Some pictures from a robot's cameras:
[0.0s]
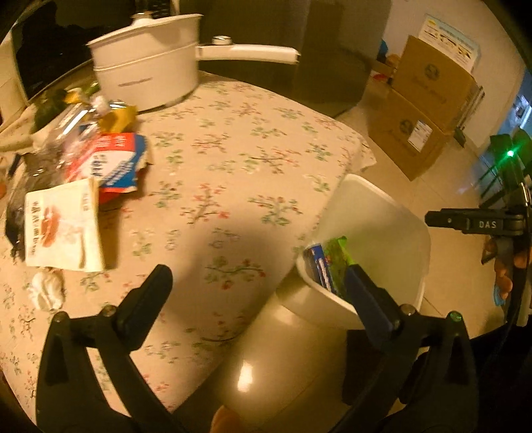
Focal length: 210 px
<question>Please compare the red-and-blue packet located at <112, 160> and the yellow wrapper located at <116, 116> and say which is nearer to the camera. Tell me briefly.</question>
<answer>The red-and-blue packet.</answer>
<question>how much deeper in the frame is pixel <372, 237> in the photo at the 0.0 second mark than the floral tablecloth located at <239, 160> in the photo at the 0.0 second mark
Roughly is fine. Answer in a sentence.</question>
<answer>Pixel <372, 237> in the photo at the 0.0 second mark is 5 in farther back.</answer>
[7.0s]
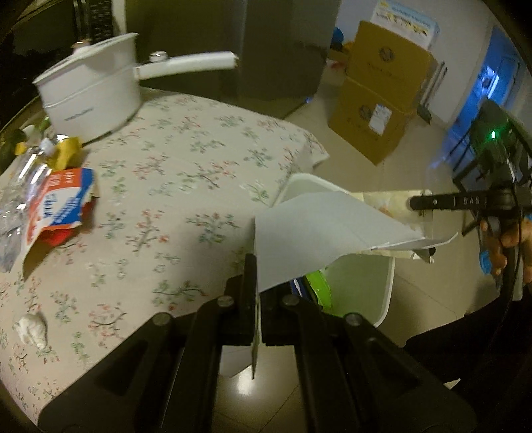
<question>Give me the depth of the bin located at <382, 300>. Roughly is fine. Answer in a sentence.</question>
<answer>It's about 9 in away.</answer>
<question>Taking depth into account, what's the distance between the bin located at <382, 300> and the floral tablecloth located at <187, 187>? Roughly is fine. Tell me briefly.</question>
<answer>Straight line: 13 in.</answer>
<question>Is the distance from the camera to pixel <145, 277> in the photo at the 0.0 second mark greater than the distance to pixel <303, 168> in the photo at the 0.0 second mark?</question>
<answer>no</answer>
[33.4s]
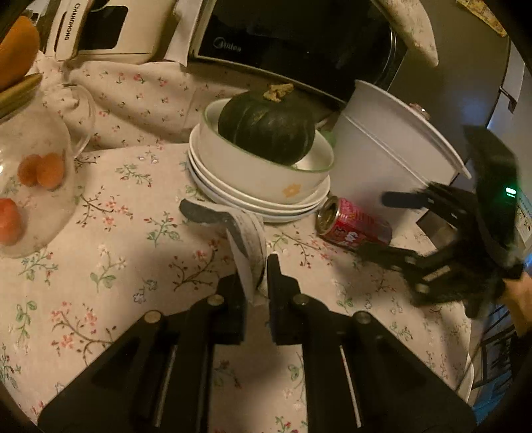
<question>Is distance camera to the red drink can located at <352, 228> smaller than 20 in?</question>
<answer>yes</answer>
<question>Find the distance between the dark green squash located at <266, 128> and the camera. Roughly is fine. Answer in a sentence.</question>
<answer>The dark green squash located at <266, 128> sits about 7 in away.</answer>
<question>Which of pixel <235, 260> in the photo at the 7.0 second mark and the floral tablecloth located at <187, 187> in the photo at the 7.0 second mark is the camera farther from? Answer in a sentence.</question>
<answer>The farther one is the floral tablecloth located at <187, 187> in the photo at the 7.0 second mark.</answer>
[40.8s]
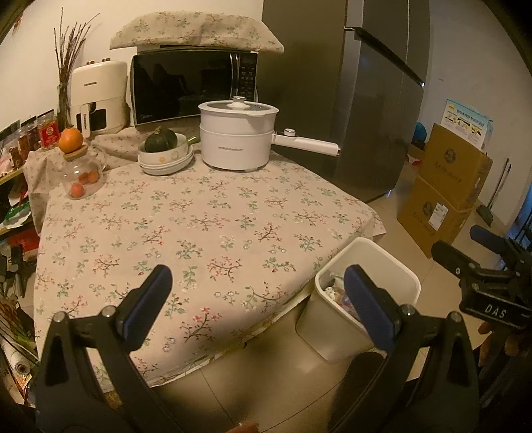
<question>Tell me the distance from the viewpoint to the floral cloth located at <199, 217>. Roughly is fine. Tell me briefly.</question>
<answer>16 in, roughly.</answer>
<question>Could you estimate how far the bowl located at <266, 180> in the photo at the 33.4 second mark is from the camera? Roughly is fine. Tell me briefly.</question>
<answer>Somewhere near 6 in.</answer>
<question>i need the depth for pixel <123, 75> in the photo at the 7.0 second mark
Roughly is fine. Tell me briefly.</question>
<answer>Somewhere near 10 in.</answer>
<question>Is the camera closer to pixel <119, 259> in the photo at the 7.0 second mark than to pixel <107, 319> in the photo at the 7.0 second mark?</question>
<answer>no</answer>
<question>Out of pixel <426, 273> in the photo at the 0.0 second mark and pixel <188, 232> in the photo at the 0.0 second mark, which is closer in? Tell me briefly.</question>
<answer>pixel <188, 232> in the photo at the 0.0 second mark</answer>
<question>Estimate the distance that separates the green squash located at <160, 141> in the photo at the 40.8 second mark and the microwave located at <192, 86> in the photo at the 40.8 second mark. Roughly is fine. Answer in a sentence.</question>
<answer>They're about 9 in apart.</answer>
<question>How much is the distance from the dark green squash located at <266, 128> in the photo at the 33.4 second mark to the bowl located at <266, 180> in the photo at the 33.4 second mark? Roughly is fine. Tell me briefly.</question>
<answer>About 2 in, straight-line.</answer>
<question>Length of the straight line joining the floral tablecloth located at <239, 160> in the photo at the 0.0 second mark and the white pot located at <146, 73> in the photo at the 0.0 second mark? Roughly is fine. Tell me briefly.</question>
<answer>Best guess: 9 in.</answer>
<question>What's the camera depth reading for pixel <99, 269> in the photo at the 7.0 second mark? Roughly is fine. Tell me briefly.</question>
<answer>About 7 in from the camera.</answer>
